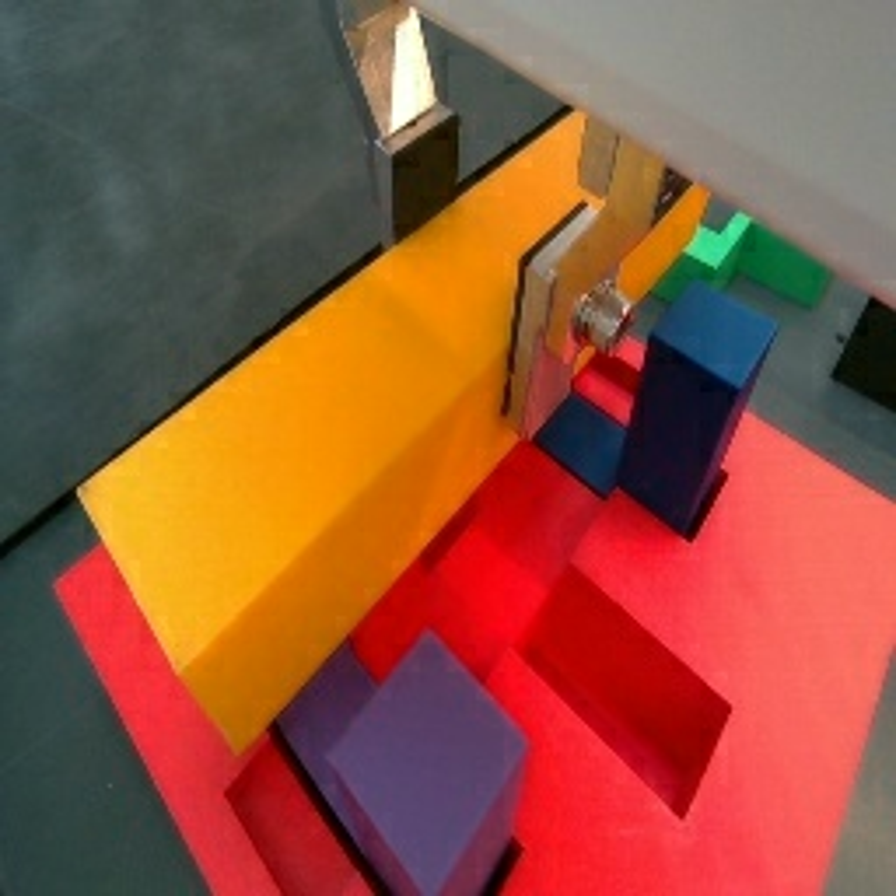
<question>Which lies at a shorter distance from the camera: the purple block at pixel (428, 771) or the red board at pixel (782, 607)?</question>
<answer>the purple block</answer>
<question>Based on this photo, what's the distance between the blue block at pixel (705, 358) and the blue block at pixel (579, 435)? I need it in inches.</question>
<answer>~3.1 inches</answer>
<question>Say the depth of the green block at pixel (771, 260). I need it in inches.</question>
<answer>~14.0 inches</answer>
